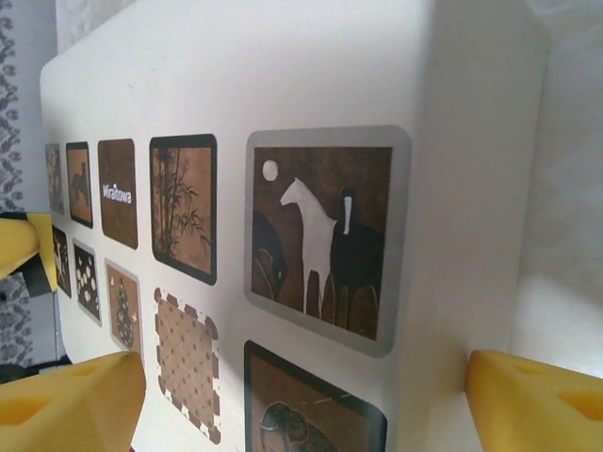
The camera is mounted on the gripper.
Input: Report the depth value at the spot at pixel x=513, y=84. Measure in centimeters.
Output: About 8.9 cm.
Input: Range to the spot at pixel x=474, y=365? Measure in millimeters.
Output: I'd say 90 mm.
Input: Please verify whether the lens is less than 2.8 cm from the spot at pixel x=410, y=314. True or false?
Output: False
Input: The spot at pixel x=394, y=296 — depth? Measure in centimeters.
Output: Its depth is about 6.5 cm.
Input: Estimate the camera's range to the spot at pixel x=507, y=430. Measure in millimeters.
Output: Maybe 76 mm.
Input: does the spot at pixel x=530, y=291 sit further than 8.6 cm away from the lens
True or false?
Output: True
